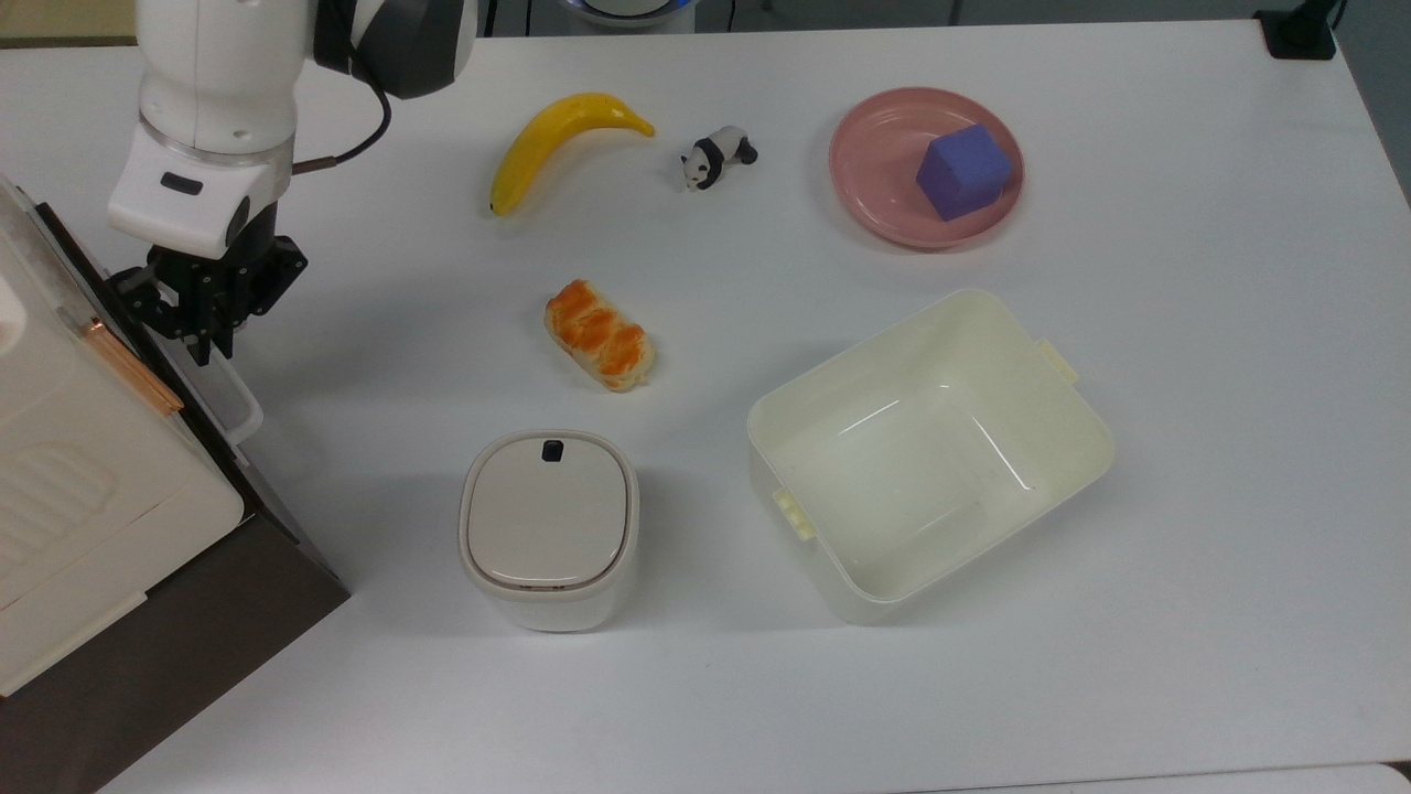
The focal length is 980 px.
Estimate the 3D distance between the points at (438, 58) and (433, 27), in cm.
2.1
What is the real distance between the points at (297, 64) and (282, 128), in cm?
4.4
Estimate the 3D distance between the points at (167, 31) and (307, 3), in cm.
7.3
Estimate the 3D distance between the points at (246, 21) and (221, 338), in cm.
30.8
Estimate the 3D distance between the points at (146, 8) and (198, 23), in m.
0.032
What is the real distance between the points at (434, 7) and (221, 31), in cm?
13.1
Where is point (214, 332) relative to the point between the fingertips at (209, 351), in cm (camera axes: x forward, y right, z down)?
-0.1, 0.4, -1.4
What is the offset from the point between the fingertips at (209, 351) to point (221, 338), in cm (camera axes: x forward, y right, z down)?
-0.8, 1.2, -1.0
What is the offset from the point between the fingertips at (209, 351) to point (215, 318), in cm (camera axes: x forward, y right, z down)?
-1.5, 1.1, -2.4
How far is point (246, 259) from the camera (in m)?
0.651
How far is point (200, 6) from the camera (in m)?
0.500
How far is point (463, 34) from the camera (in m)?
0.619
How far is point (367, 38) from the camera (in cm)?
60.1
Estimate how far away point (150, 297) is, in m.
0.662
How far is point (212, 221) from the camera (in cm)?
56.5
